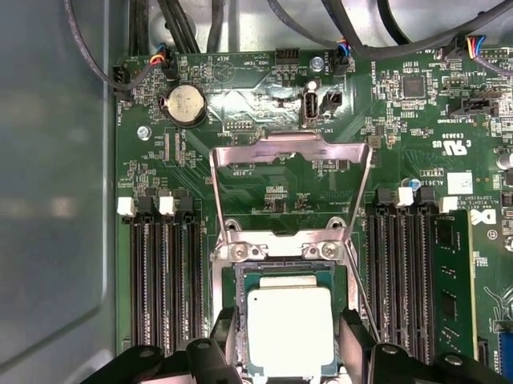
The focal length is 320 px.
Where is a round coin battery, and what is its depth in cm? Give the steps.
Position in the image: (183, 105)
Edges: (170, 90), (201, 121)
Apparent span = sqrt((201 - 170)^2 + (121 - 90)^2) = 44 px
Actual span ≈ 2.4 cm
Depth = focal length * actual span / apparent span = 320 * 2.4 / 44 = 17.5 cm
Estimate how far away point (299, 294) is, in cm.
15.7
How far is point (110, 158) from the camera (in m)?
0.169
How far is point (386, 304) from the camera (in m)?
0.163
